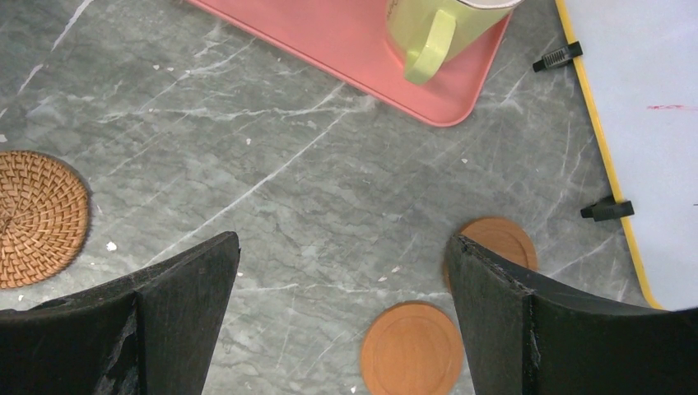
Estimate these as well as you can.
Operator: For the next grasp on the orange coaster located at (495, 232), shift left or shift right? Format: JSON
Robot: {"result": "right"}
Operator: fingertips—the pink tray located at (330, 30) distance? Use centimeters. Format: JSON
Robot: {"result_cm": 23}
Operator: Camera-to-orange coaster located at (495, 232) range? Use centimeters. Format: JSON
Robot: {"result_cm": 32}
